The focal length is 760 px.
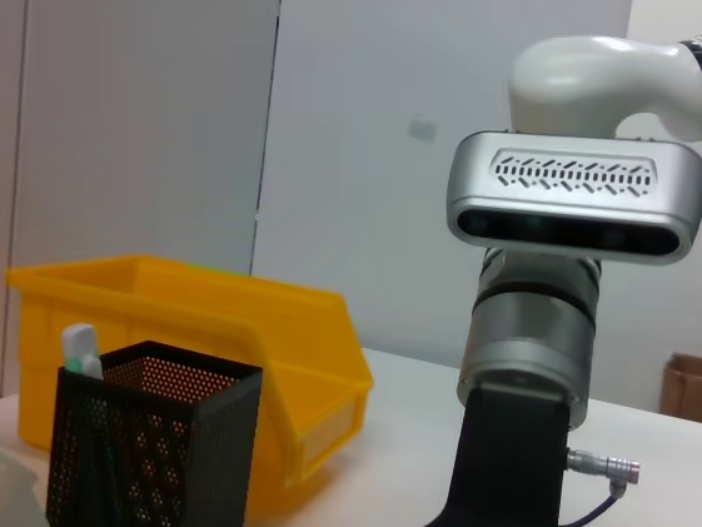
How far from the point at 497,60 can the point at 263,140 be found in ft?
0.961

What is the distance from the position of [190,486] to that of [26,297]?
22.5 cm

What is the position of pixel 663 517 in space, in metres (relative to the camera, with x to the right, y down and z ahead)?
(0.219, 0.178, 0.544)

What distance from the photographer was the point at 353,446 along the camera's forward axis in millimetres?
597

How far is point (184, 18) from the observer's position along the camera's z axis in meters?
0.745

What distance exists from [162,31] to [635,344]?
7.358 ft

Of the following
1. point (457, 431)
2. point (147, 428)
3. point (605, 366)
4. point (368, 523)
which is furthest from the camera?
point (605, 366)

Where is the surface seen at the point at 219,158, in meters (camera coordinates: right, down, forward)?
(-0.146, -0.117, 0.846)

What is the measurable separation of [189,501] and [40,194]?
0.356 m

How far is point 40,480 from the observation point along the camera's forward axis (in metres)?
0.472

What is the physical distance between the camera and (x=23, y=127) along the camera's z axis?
1.888 ft

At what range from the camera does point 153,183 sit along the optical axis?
2.426 ft

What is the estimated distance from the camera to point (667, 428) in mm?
743

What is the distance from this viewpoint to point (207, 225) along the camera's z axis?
0.846 m

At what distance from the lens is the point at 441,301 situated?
0.898 meters

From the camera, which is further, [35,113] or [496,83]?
[496,83]

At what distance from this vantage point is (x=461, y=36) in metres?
0.863

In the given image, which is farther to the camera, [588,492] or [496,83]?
[496,83]

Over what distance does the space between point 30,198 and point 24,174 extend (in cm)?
2.0

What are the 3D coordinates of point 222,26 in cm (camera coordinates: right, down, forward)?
(-13.6, -25.1, 80.8)

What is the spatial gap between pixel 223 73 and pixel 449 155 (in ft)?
0.889

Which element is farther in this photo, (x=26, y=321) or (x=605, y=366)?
(x=605, y=366)

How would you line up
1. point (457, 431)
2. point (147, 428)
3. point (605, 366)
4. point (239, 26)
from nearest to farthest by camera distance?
1. point (147, 428)
2. point (457, 431)
3. point (239, 26)
4. point (605, 366)
